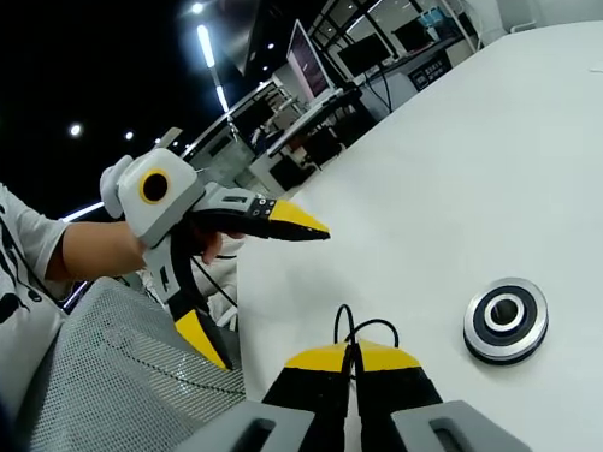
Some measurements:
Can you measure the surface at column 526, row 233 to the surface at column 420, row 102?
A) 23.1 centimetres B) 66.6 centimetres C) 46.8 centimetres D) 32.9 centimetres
C)
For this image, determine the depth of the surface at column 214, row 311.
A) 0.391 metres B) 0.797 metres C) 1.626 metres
B)
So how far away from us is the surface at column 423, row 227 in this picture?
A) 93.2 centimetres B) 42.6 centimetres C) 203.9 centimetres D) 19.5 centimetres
D)
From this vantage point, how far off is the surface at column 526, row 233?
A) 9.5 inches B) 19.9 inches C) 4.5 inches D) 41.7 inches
C)
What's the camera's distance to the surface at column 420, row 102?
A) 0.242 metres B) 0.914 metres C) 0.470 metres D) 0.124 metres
C)
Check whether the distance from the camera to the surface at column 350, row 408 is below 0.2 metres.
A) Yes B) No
A)
